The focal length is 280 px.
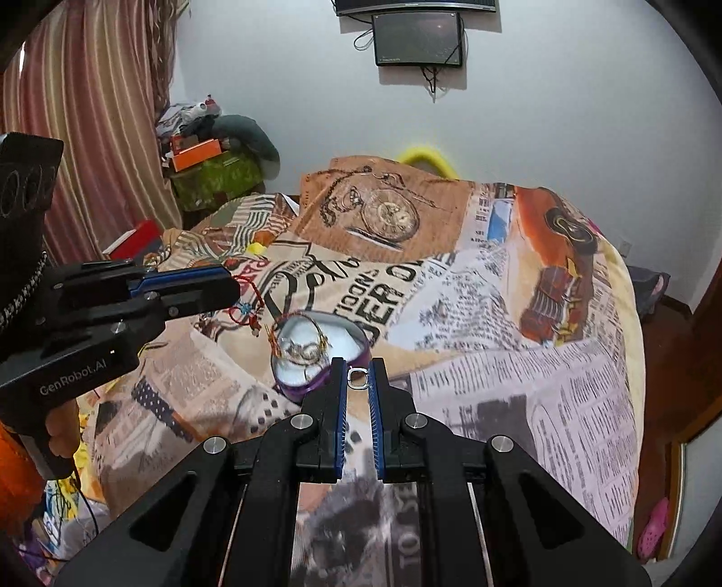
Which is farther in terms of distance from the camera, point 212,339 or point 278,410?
point 212,339

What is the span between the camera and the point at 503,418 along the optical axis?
20.4 cm

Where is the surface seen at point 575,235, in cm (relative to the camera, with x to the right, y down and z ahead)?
(49.0, -14.0, 45.4)

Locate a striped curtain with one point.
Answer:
(90, 113)

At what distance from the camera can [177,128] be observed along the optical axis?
125.4 cm

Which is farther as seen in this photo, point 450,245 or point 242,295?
point 450,245

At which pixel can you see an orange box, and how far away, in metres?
(196, 153), 1.189 metres

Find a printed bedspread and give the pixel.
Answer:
(519, 370)

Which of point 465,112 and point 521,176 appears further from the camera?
point 521,176

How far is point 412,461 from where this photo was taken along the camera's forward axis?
0.217ft

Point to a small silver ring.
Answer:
[359,378]

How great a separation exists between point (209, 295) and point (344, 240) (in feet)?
1.461

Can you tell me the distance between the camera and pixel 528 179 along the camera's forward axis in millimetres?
1068

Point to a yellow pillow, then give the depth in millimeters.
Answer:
[427, 156], 1205 millimeters

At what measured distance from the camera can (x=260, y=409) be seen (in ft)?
0.846

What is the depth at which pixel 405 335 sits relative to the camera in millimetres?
309

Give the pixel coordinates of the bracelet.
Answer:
(246, 308)

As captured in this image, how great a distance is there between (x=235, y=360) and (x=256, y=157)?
1.649m

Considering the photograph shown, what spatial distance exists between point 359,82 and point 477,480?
1.521 m

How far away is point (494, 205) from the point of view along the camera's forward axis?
625mm

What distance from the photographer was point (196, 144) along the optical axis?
1.196 meters

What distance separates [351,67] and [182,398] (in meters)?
1.493

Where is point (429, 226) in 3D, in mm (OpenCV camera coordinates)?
(171, -159, 583)
